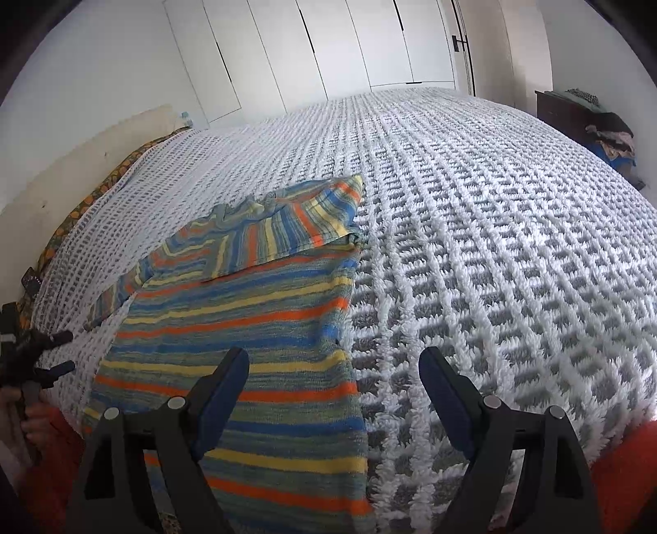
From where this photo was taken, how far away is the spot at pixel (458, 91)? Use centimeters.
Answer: 106.4 cm.
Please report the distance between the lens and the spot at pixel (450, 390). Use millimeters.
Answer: 80 mm.
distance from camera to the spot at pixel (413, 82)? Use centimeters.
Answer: 181.4 cm.
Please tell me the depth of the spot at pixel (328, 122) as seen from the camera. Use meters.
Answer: 0.950 m.
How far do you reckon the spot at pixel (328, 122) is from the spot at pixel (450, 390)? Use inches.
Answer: 45.0 in.
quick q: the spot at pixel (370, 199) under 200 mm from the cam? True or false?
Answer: False.
